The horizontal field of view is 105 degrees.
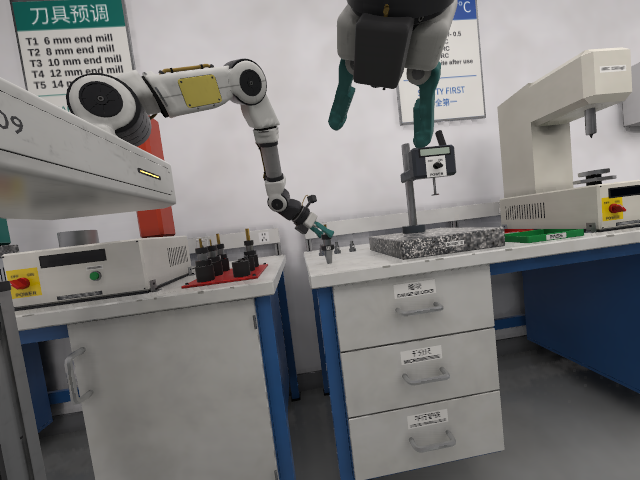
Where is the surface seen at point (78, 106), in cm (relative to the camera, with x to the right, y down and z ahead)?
(-40.5, -22.4, 41.0)

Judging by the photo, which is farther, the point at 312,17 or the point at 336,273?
the point at 312,17

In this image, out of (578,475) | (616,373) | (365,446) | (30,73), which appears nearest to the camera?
(365,446)

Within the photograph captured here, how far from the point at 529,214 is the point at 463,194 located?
0.438 m

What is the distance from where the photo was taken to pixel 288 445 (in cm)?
73.8

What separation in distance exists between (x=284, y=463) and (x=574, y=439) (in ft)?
3.647

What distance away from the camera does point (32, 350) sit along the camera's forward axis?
3.835 ft

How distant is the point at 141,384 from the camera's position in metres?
0.675

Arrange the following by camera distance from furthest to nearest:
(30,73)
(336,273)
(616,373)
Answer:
1. (30,73)
2. (616,373)
3. (336,273)

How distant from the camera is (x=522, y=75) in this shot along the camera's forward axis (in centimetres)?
145.8

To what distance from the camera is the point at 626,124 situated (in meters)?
1.513

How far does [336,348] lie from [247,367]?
26.3 centimetres

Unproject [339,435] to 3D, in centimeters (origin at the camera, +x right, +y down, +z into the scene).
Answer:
(6.0, 60.1, 75.2)

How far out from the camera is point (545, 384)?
124.0cm

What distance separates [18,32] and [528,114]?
2.411 metres

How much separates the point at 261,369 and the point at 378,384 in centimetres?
35.2

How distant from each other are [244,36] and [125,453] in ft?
5.895

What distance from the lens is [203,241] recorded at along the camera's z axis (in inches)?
50.41

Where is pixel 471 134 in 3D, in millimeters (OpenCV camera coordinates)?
(896, -624, 1445)

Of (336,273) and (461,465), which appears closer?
(336,273)

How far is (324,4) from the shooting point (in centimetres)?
133.4

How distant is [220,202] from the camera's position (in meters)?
1.332

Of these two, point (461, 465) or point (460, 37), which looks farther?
point (460, 37)
